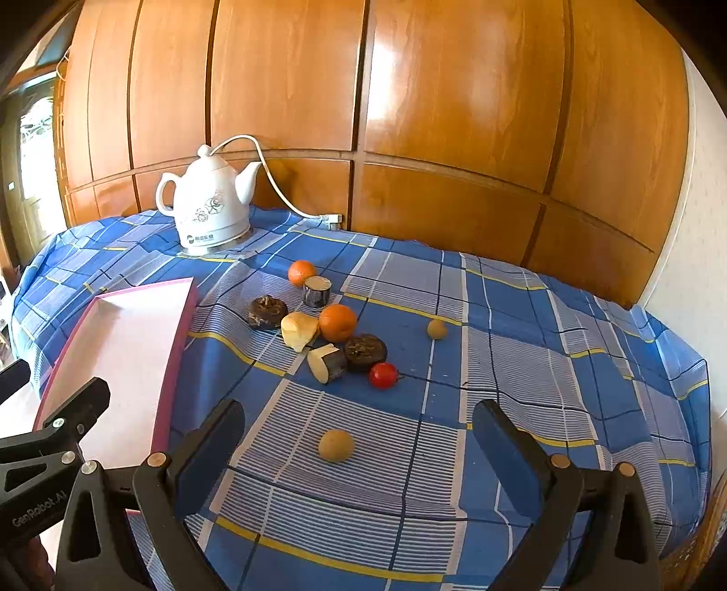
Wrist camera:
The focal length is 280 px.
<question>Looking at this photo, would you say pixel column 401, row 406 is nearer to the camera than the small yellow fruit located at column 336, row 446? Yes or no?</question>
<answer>no</answer>
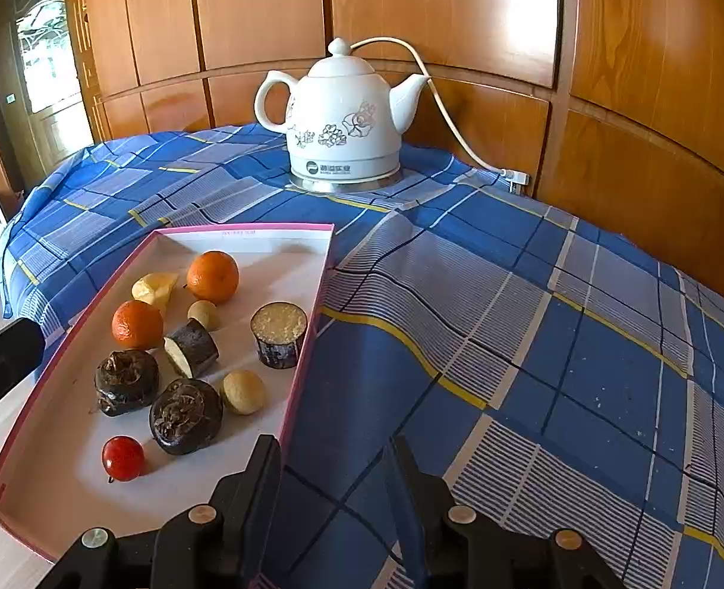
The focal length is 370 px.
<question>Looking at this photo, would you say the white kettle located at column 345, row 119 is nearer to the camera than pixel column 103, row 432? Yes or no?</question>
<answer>no</answer>
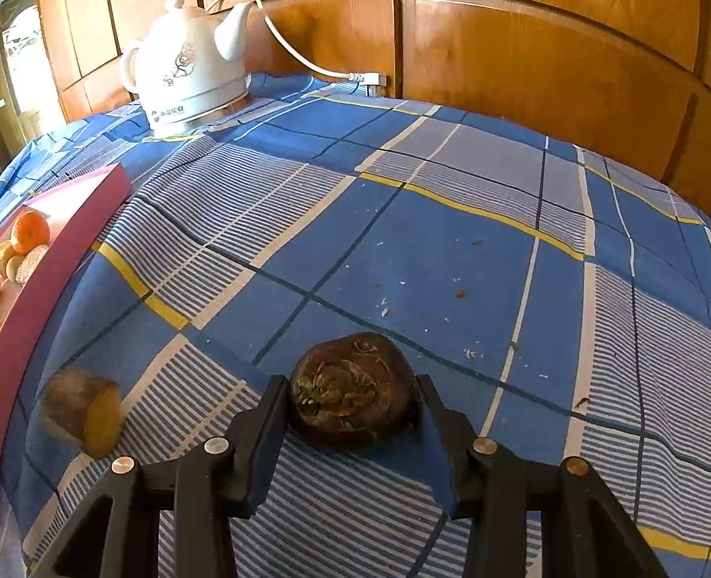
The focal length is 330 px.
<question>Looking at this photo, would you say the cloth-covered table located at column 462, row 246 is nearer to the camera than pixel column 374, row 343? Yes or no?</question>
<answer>no</answer>
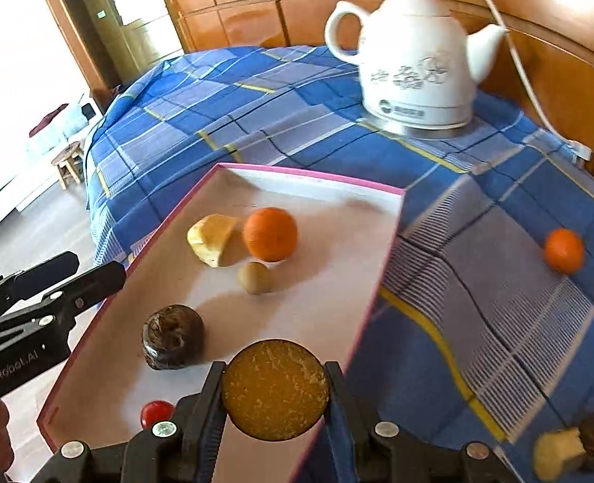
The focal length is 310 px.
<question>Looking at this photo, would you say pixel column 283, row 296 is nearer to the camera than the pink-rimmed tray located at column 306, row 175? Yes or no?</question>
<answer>yes</answer>
